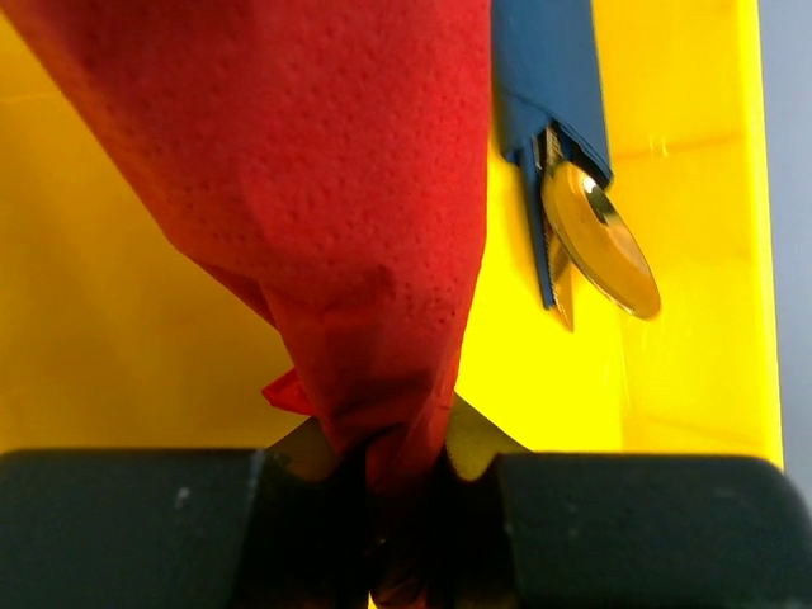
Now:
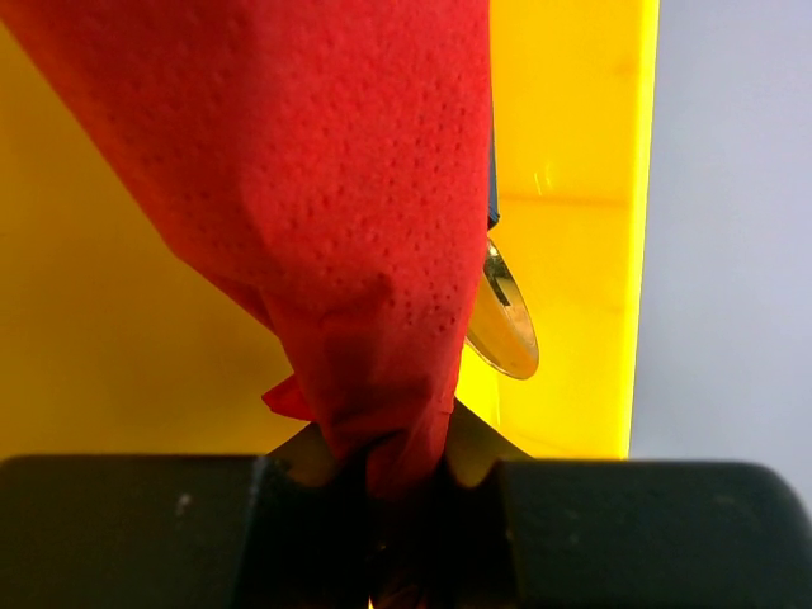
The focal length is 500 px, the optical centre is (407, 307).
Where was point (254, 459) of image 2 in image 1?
on the gripper
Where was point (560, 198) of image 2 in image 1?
[672, 147]
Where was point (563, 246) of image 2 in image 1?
[680, 196]
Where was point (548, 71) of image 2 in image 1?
[650, 28]
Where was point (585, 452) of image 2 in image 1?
[727, 436]
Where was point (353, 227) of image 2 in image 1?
moved
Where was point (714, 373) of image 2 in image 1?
out of view
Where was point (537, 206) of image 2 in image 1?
[650, 160]
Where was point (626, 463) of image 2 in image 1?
on the gripper
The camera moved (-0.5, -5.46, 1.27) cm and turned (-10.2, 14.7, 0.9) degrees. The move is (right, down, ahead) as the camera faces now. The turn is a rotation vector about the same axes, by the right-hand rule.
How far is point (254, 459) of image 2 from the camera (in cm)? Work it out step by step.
In image 1: it moves with the camera, so can't triangulate
Estimated depth ≈ 3.6 cm
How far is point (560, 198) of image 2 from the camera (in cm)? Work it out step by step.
In image 1: (672, 147)
Lens distortion: small
With the camera's turn undone = (672, 147) rotated by (10.2, -14.7, -0.9) degrees = (534, 60)
Parallax in y = 60 − 198 = -138 px
Pixels from centre = 60 − 307 = -247 px
Depth = (focal length × move down − pixels from centre × move ahead) / parallax = (500 × (-5.46) − (-247) × 1.27) / (-138) = (-2730 − (-313.69)) / (-138) = -2416.31 / (-138) = 17.5 cm
